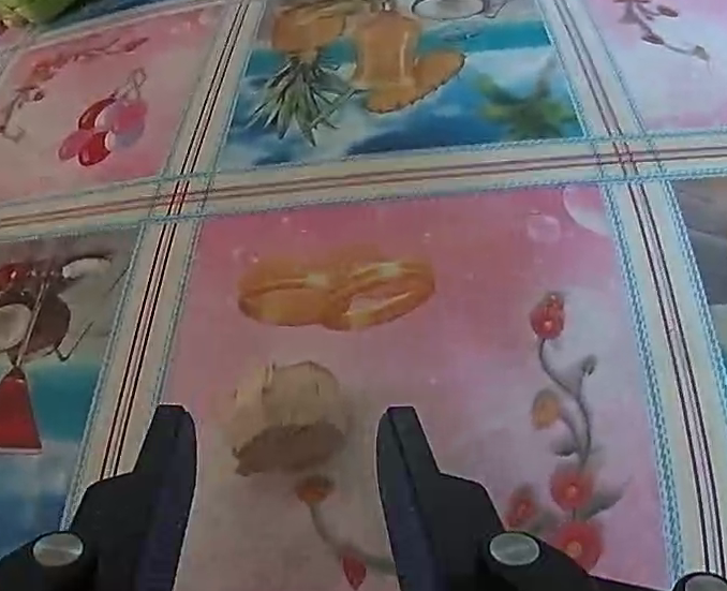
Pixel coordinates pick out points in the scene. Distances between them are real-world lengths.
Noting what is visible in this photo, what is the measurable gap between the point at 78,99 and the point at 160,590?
25.2cm

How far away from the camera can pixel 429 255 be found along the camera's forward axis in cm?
18.2

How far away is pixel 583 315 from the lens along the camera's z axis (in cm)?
16.3

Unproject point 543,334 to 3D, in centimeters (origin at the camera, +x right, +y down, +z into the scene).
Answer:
(4.5, 1.0, 16.2)

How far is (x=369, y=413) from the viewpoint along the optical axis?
15.7 centimetres

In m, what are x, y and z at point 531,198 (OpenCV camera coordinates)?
(0.050, -0.028, 0.189)

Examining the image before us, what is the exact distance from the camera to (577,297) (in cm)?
16.6

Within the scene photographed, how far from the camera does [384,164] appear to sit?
0.207 m

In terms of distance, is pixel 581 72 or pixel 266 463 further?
pixel 581 72

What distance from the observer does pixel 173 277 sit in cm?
19.4

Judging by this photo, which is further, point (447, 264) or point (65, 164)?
point (65, 164)

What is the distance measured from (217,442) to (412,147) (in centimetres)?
11.2

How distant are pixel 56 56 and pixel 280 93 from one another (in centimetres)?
15.2

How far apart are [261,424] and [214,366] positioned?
0.023m

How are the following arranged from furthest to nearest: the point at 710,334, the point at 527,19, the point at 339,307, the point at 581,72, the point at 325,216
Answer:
1. the point at 527,19
2. the point at 581,72
3. the point at 325,216
4. the point at 339,307
5. the point at 710,334

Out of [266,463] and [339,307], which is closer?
[266,463]

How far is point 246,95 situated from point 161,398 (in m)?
0.129

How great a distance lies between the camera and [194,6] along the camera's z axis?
0.995 ft

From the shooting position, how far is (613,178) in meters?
0.187

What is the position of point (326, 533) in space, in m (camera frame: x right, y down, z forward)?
(-0.007, 0.053, 0.141)

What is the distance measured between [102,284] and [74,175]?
6.4 centimetres

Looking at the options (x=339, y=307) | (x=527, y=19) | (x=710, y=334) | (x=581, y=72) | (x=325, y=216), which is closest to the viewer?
(x=710, y=334)

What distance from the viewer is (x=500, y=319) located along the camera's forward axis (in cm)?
16.7
